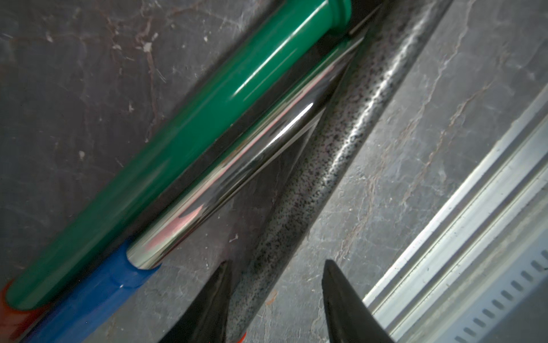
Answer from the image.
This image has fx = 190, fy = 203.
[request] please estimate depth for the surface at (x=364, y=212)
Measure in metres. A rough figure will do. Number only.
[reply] 0.14
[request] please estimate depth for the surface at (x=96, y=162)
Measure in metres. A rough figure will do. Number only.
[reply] 0.12
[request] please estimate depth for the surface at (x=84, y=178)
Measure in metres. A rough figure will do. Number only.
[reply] 0.12
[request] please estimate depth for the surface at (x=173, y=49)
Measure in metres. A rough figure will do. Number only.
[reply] 0.11
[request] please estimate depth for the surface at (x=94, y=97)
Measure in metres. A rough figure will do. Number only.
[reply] 0.11
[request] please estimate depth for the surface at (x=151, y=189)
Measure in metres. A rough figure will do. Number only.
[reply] 0.10
